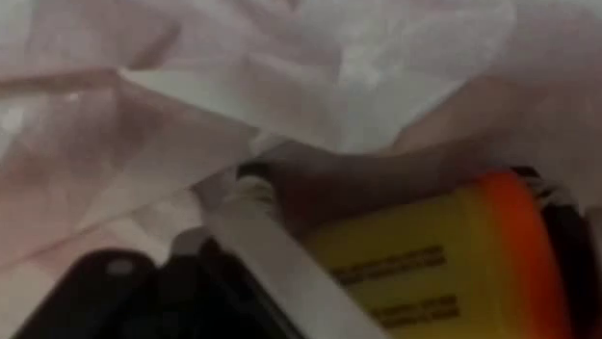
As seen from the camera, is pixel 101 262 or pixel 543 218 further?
pixel 543 218

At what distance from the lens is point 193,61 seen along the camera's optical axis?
0.468 ft

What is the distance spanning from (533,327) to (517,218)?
0.020 m

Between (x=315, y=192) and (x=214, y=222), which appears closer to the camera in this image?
(x=214, y=222)

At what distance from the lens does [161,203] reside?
0.539 ft

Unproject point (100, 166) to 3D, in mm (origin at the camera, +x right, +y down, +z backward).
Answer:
(-45, -1, -158)

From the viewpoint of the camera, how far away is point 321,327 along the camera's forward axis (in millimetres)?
94

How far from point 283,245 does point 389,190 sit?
0.180 ft

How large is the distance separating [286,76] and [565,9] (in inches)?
2.30

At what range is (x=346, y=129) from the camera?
14.9cm

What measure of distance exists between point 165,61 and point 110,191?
0.118 ft

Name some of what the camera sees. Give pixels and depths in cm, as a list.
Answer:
- yellow container (438, 286): 13.0 cm

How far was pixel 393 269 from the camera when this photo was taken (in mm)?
134

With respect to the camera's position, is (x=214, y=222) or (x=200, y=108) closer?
(x=214, y=222)

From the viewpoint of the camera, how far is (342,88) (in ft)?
0.482

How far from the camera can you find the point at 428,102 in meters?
0.147

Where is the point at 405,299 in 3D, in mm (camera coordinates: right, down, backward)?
(19, 23, -131)

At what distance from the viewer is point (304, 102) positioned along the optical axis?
5.81 inches
